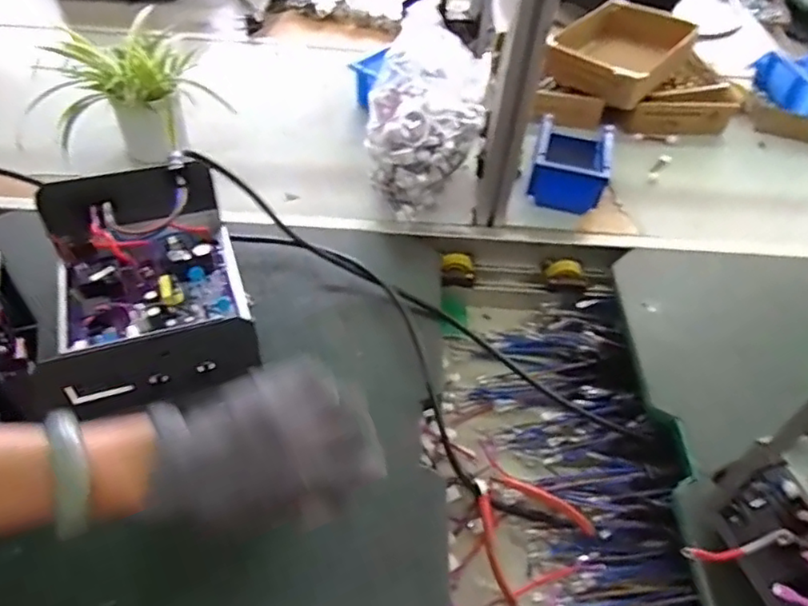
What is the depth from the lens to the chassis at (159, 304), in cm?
51.0
